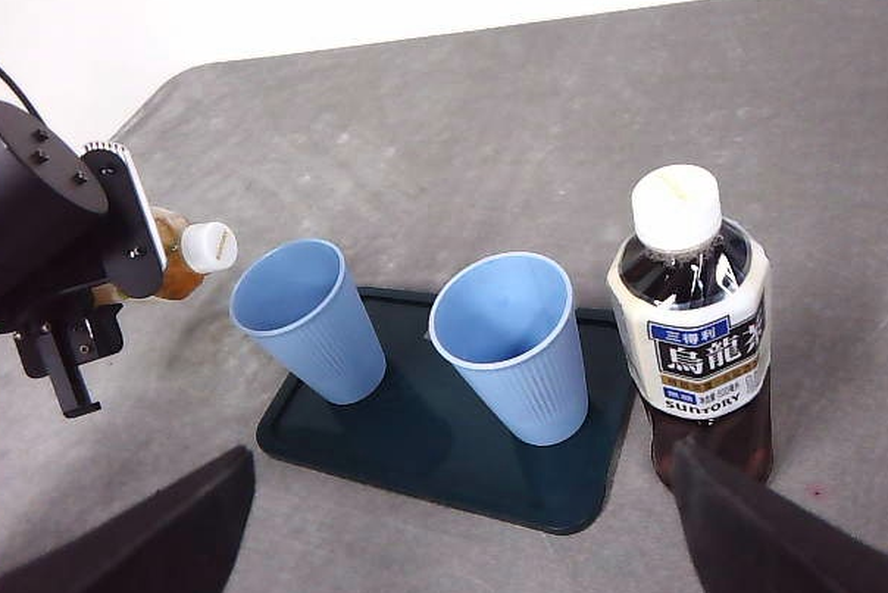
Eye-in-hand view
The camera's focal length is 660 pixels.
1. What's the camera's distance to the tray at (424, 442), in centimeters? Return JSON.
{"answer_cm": 44.9}
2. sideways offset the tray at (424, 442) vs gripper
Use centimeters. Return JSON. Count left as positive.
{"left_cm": 2.7}
